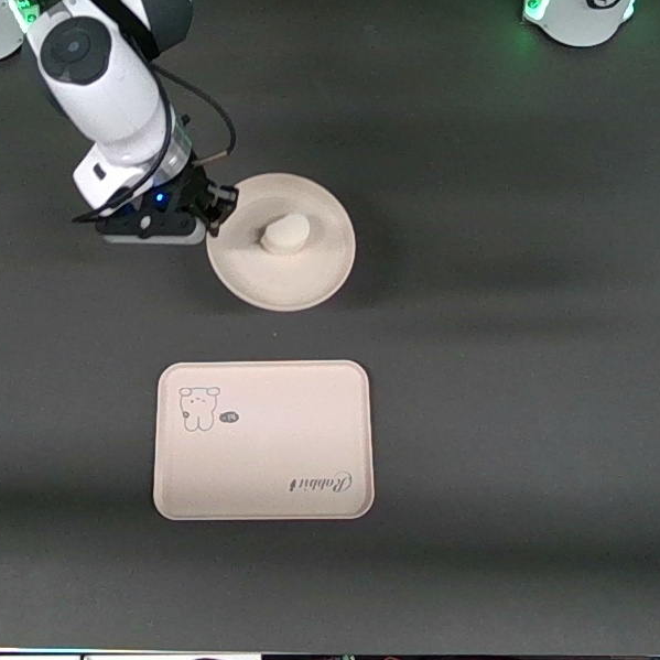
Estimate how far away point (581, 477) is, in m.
0.979
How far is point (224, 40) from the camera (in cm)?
124.7
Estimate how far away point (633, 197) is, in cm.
112.4
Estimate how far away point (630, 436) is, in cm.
99.8
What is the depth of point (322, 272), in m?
0.950
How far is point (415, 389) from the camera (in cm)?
103.6
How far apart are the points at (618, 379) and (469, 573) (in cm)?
34.7
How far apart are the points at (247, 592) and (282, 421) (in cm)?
22.8
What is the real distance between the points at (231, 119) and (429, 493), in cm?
66.1
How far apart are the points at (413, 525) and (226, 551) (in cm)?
25.6
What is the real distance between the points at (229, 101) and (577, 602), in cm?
89.5
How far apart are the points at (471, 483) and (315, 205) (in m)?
0.437
